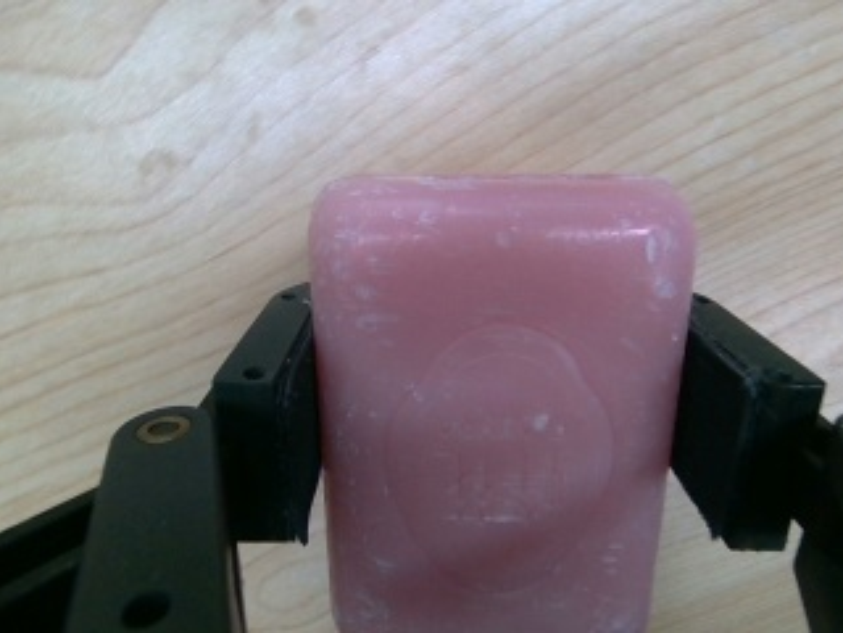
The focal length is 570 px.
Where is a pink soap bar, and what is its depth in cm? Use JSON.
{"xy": [501, 283], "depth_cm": 6.9}
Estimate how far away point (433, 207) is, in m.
0.068
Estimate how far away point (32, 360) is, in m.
0.125
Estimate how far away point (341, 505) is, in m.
0.077
